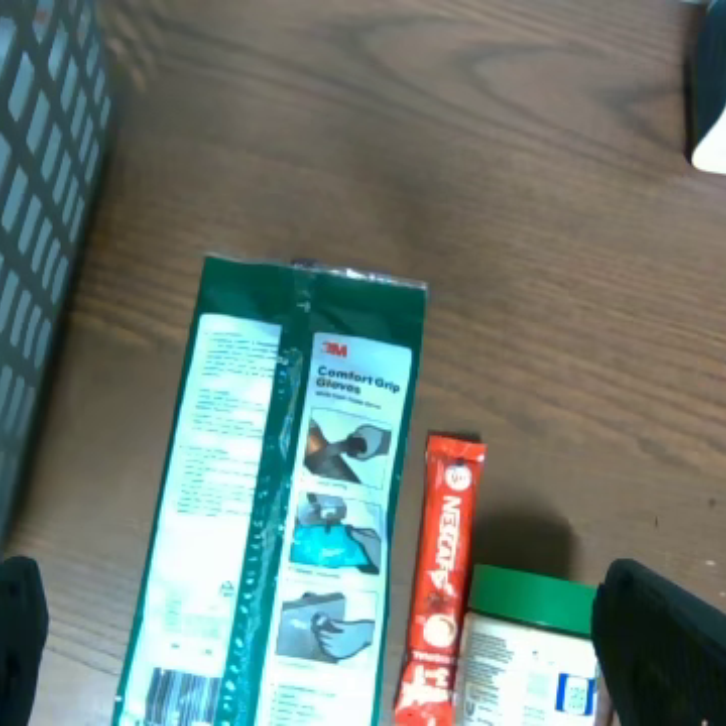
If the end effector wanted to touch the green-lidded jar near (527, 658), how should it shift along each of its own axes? right 9.8 cm, down 18.2 cm and forward 13.9 cm
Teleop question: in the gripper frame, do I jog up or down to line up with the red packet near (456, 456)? down
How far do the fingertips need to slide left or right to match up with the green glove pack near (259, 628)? left 2.9 cm
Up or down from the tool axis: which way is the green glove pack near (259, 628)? down
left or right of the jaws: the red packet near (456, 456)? right
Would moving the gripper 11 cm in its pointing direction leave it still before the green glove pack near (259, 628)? yes
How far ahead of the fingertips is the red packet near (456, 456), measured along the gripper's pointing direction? 24.6 cm
